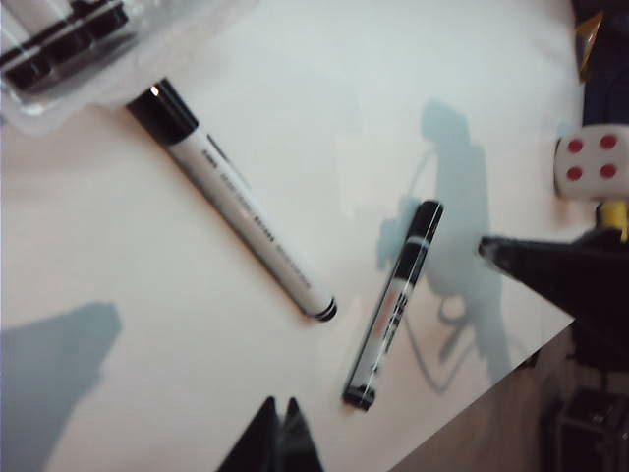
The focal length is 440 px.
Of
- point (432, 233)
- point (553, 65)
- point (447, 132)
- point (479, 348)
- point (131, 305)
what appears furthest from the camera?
point (553, 65)

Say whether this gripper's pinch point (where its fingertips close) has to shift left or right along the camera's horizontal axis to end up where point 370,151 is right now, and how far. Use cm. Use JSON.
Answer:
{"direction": "right", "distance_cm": 3.8}

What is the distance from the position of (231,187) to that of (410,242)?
0.470 ft

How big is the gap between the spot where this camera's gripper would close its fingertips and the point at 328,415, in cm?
16.3

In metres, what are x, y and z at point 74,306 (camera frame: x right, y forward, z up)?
(-0.081, 0.146, -0.023)

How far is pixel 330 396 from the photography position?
0.809 feet

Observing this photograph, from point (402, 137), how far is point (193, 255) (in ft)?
0.573

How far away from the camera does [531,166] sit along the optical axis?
1.649ft

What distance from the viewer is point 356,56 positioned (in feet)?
0.845

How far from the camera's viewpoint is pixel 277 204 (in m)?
0.213

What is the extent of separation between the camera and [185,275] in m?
0.177

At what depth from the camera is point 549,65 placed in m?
0.546

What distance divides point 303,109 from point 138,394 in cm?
14.8

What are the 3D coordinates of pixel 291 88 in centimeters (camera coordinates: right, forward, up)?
(-1.5, 21.8, 7.2)

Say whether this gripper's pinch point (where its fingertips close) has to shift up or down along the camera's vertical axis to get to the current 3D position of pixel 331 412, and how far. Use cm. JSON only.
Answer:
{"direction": "down", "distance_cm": 5.9}

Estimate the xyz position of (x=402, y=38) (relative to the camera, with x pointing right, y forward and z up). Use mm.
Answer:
(52, 294, 130)

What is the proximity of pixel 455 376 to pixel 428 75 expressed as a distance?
0.238 meters

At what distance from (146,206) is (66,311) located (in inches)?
1.73

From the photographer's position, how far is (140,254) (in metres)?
0.163

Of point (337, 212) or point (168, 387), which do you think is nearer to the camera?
point (168, 387)

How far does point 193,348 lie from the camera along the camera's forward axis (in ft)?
0.591

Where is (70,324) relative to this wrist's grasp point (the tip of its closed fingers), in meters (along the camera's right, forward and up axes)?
(-0.073, 0.051, 0.010)

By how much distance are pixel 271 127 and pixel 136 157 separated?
0.226ft

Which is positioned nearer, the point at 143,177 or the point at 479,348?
the point at 143,177

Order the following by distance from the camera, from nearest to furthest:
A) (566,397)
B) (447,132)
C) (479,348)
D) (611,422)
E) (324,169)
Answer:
1. (324,169)
2. (447,132)
3. (479,348)
4. (611,422)
5. (566,397)

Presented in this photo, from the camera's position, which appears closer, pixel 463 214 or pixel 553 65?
pixel 463 214

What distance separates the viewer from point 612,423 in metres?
2.058
